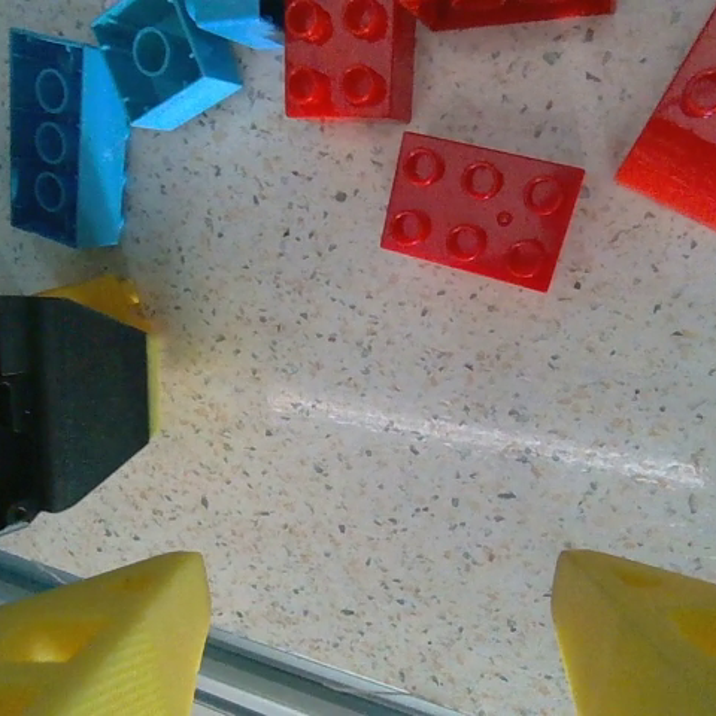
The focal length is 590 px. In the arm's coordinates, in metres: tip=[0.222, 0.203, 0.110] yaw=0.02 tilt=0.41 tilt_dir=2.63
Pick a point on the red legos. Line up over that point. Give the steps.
Red legos: at (484, 209)
Spot straight below the gripper: (490, 395)
Error right in the picture ≈ 0.000 m
Error up in the picture ≈ 0.057 m
Picture right, in the arm's axes = (cos(yaw), sin(yaw)) = (cos(0.02), sin(0.02)) = (1.000, 0.020)
Picture up, in the arm's axes = (-sin(yaw), cos(yaw)) = (-0.020, 1.000)
Move = error right * picture right + error up * picture up = 0.000 * (1.000, 0.020) + 0.057 * (-0.020, 1.000) = (-0.001, 0.057) m
Goal = tip + move = (0.222, 0.203) + (-0.001, 0.057) = (0.221, 0.260) m
Distance to move = sqrt((-0.001)^2 + 0.057^2) = 0.057 m
Lined up before moving (within 0.02 m)? 0.057 >= 0.02, so no
